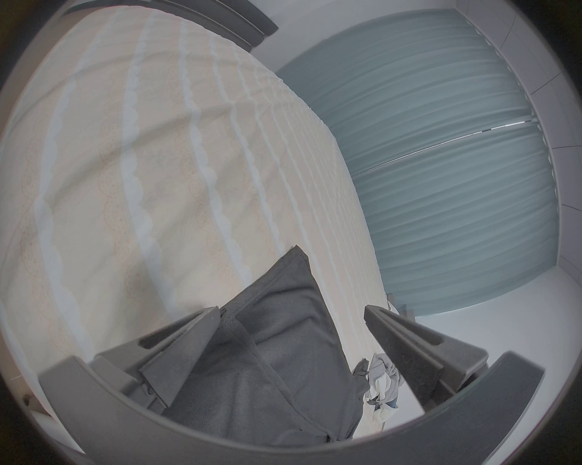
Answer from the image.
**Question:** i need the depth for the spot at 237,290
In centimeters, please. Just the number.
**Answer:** 15.5

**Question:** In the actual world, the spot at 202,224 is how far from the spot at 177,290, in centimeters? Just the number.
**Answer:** 6.5

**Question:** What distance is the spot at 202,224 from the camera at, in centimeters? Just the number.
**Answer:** 14.2

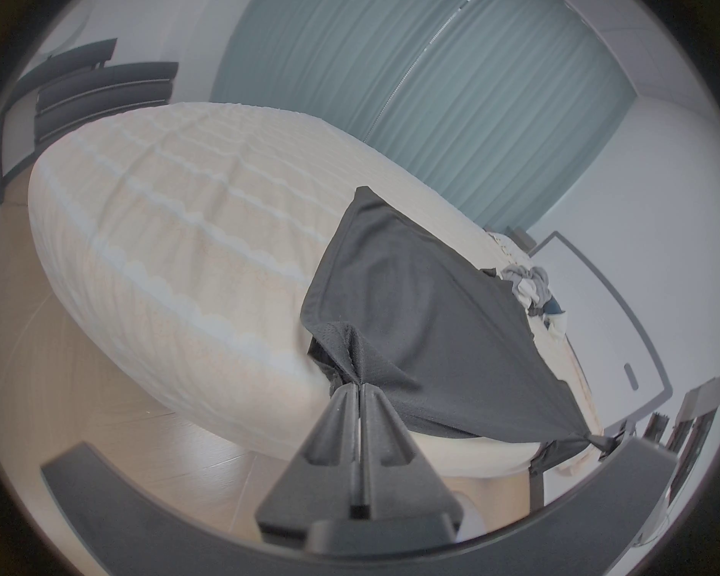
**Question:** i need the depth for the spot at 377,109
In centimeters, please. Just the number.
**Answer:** 120.5

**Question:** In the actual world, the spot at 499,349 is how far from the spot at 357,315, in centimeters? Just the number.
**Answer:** 26.4

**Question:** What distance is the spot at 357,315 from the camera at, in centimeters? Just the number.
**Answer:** 17.8

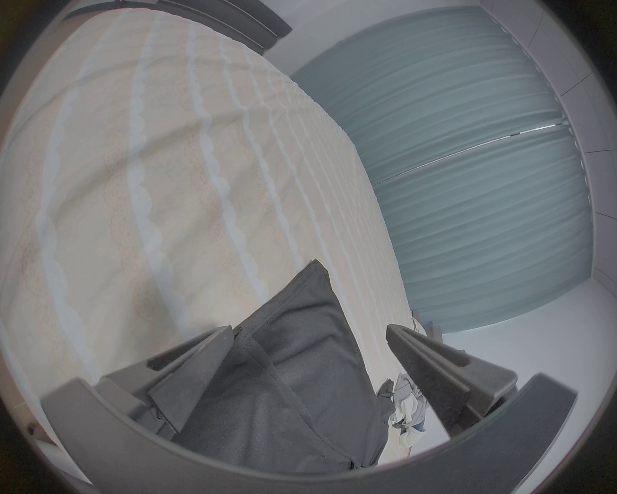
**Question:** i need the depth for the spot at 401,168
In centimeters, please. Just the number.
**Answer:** 126.0

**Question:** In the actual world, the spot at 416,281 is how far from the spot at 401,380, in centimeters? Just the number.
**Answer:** 120.7

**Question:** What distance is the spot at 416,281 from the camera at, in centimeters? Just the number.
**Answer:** 145.6

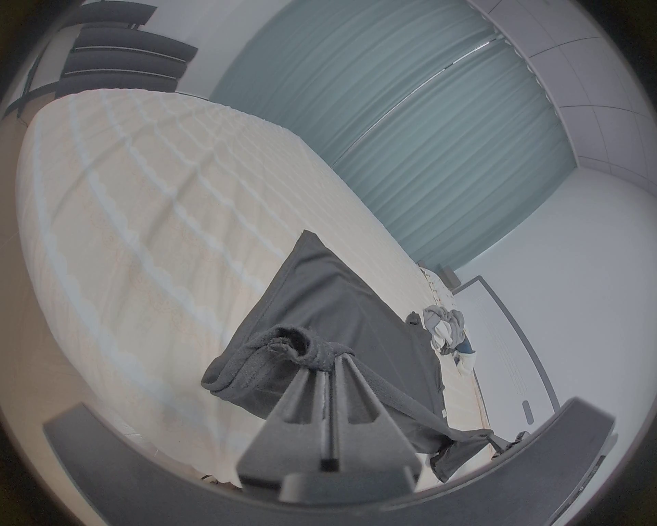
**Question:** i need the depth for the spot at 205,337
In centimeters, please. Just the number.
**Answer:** 13.6

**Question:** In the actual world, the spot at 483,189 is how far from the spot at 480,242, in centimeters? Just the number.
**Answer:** 57.8

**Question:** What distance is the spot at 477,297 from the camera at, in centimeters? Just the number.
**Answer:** 135.6

